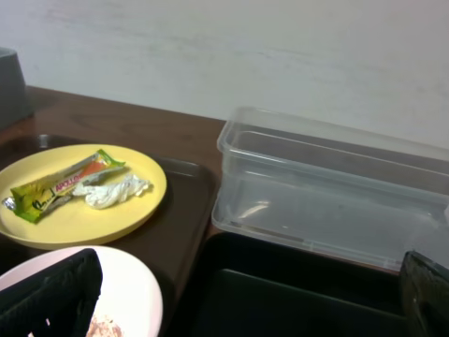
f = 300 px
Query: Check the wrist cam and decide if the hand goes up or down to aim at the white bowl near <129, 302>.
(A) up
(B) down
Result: (B)
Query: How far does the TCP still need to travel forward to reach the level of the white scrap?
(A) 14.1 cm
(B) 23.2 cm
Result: (B)
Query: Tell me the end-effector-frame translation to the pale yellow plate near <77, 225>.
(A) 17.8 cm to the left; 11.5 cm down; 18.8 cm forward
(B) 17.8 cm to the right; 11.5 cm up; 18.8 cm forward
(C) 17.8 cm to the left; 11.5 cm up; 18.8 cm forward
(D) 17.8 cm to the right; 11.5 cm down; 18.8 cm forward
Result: (A)
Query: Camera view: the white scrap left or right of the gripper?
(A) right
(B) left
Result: (B)
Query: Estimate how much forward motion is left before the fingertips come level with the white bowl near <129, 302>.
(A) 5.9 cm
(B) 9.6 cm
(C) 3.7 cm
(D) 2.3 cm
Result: (B)
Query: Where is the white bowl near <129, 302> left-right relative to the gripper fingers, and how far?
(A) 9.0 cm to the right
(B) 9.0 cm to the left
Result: (B)
